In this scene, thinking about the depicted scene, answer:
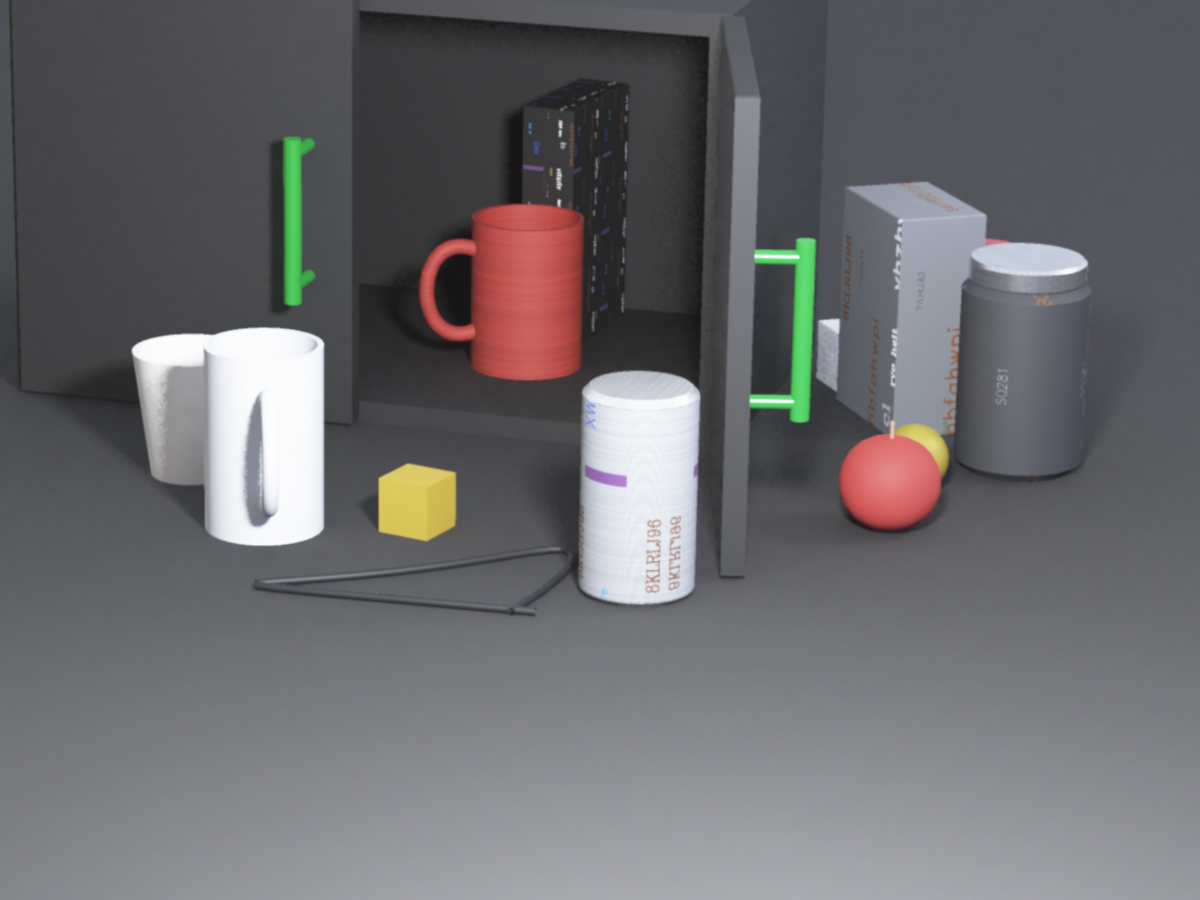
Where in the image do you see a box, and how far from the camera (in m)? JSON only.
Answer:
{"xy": [903, 302], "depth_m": 2.461}

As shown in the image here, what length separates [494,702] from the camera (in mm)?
2032

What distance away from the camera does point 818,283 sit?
9.370 feet

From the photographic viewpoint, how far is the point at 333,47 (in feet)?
7.929

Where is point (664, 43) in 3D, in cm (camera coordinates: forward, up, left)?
(266.3, 28.0, -4.4)

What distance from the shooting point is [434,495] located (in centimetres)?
227.8

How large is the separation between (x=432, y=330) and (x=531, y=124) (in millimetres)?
170

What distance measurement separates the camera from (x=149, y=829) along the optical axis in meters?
1.862

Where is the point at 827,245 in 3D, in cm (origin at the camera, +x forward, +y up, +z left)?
(296.4, 15.7, -17.5)

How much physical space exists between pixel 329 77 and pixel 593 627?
46.5 cm

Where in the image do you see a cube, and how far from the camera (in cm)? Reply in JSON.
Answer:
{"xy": [417, 502], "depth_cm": 227.5}

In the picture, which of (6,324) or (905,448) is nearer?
(905,448)

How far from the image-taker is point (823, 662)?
6.885 feet

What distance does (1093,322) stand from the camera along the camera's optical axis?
2.769 meters

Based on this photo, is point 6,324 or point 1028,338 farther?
point 6,324

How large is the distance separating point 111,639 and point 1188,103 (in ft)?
5.371

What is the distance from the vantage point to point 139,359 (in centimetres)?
235.1

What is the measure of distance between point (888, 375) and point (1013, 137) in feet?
2.930
